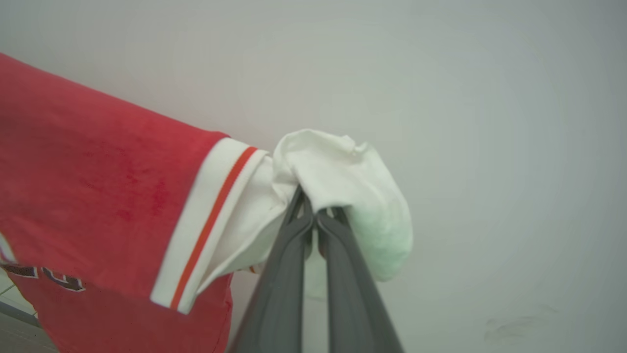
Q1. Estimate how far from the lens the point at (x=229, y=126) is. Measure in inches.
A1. It's 10.4 inches away.

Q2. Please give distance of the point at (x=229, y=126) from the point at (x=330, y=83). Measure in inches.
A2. That's roughly 4.7 inches.

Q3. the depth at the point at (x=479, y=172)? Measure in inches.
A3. The depth is 10.6 inches.

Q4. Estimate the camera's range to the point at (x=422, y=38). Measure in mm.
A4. It's roughly 178 millimeters from the lens.

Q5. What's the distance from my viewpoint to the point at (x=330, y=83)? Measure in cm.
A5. 23.3 centimeters, roughly.

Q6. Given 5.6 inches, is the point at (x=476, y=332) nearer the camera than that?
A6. nope

